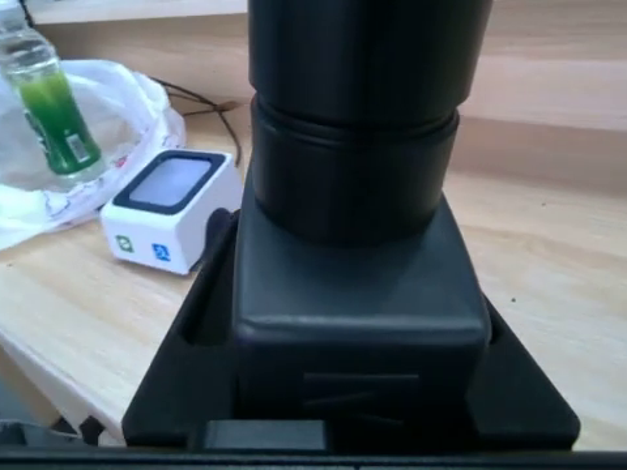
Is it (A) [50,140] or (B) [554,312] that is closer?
(B) [554,312]

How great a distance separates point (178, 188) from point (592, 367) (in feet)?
1.09

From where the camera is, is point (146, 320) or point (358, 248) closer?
point (358, 248)

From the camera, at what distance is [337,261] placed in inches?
2.76

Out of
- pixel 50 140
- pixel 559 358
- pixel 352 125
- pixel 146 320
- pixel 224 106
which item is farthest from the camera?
pixel 224 106

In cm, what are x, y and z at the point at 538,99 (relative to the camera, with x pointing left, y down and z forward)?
(-24.8, -14.9, 48.2)

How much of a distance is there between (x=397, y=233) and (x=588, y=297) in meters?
0.29

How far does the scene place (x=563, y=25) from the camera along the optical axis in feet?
1.41

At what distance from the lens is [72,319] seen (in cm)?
35.5

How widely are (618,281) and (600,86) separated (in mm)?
240

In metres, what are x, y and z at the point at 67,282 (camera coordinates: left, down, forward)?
(0.232, 0.045, 0.393)

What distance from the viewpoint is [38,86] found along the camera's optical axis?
1.570 feet

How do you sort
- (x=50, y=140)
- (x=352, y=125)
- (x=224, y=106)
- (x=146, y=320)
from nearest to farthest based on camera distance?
(x=352, y=125) → (x=146, y=320) → (x=50, y=140) → (x=224, y=106)

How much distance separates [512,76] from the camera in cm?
48.0

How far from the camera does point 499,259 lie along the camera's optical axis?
0.34 meters

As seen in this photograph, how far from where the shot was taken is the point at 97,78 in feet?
1.88

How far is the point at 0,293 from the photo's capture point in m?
0.40

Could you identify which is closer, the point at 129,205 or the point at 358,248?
the point at 358,248

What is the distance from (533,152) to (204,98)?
1.722ft

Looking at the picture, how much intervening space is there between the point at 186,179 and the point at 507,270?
0.923 ft

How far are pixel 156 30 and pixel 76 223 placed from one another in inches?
17.35

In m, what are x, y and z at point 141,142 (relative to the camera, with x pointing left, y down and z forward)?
(0.203, -0.109, 0.498)

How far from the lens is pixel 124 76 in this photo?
22.29 inches
